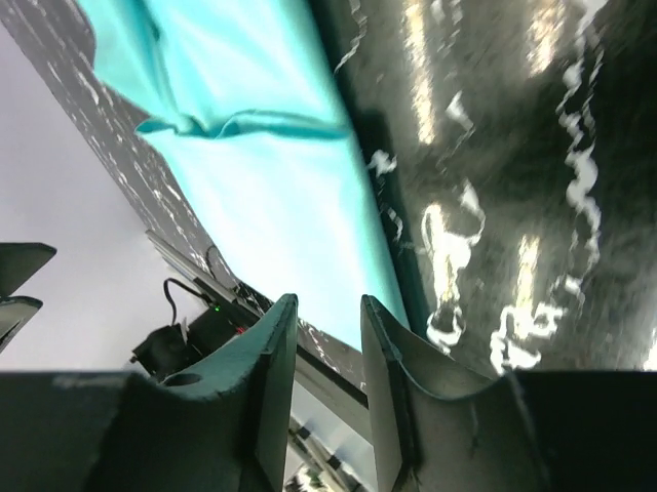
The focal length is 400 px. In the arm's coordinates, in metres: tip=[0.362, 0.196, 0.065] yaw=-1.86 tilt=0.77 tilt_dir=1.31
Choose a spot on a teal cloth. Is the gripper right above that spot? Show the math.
Teal cloth: at (249, 127)
Going straight down, the gripper lands at: (418, 221)
Offset right in the picture ≈ -0.098 m
Offset up in the picture ≈ 0.008 m
Picture right, in the arm's axes = (cos(yaw), sin(yaw)) = (cos(-1.86), sin(-1.86)) = (-0.285, -0.958)
Picture up, in the arm's axes = (-sin(yaw), cos(yaw)) = (0.958, -0.285)
Move = offset right * picture right + offset up * picture up = -0.098 * (-0.285, -0.958) + 0.008 * (0.958, -0.285) = (0.036, 0.092) m
Target = tip + move = (0.362, 0.196) + (0.036, 0.092) = (0.398, 0.288) m
Distance to move = sqrt(0.036^2 + 0.092^2) = 0.099 m
Lined up (within 0.02 m)? 0.099 >= 0.02, so no
